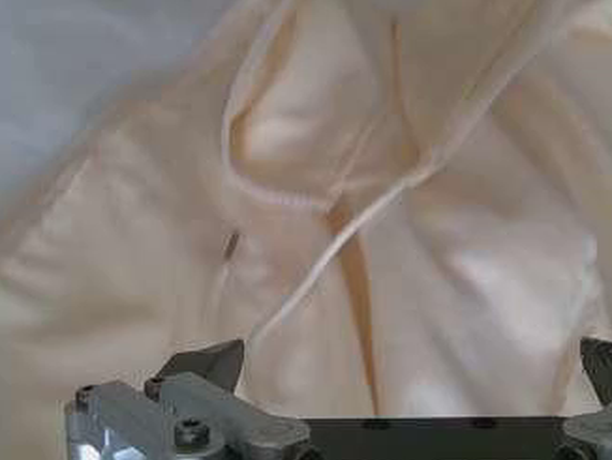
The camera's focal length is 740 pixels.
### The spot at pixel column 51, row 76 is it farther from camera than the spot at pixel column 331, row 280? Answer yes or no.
Yes.

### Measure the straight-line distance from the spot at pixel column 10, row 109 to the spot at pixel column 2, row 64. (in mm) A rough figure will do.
29 mm.

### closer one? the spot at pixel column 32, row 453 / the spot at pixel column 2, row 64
The spot at pixel column 32, row 453.

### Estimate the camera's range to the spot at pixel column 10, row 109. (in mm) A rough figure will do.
349 mm.

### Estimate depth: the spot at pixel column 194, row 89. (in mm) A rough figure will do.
363 mm.

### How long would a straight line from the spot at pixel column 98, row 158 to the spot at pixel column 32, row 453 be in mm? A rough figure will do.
125 mm.

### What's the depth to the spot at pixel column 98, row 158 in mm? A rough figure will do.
332 mm.

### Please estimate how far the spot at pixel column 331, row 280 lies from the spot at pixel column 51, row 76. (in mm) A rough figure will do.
172 mm.

